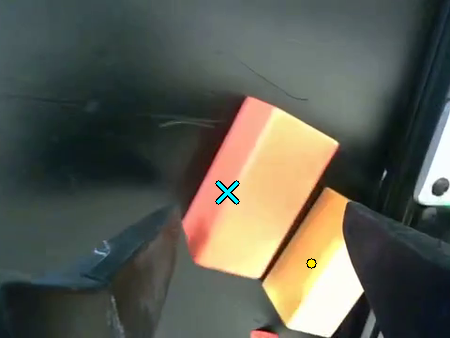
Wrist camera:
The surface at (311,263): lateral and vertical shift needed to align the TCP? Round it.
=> 1 inch right, 1 inch down
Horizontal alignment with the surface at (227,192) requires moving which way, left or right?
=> left
